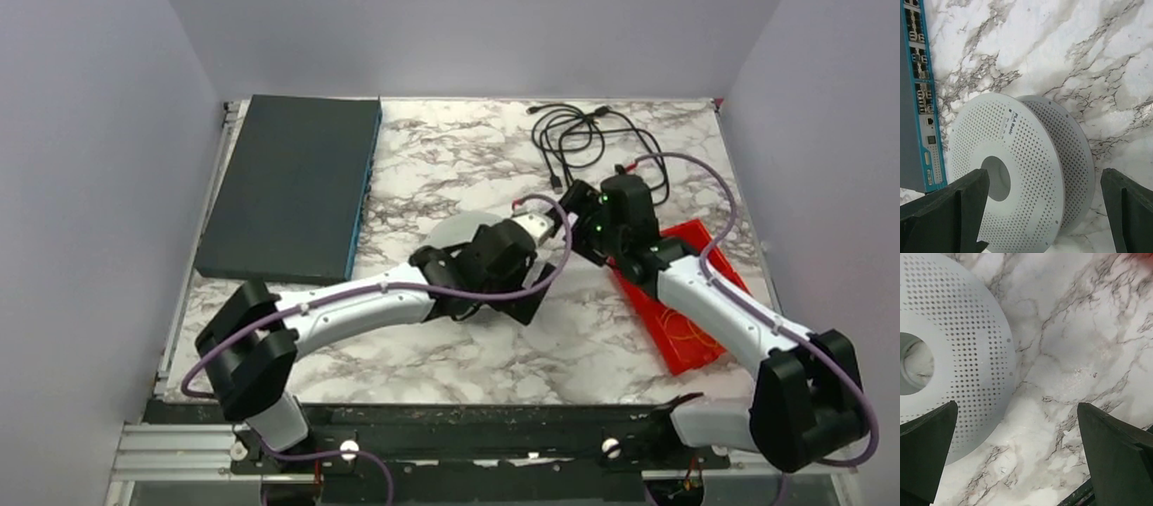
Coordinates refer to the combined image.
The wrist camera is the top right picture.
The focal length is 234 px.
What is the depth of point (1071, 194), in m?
0.293
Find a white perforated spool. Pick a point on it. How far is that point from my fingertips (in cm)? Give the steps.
Where the fingertips would meet: at (1044, 174), depth ≈ 14.9 cm
White perforated spool: at (1023, 196), depth ≈ 24.9 cm
Forward = object depth − fingertip depth = 24.9 − 14.9 = 10.0 cm
Right of the fingertips ≈ -2.7 cm
Down from the fingertips ≈ 3.7 cm
Distance = √(forward² + right² + down²) = √(10.0² + (-2.7)² + 3.7²) = 11.0 cm
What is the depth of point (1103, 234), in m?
0.274
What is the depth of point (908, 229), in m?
0.067
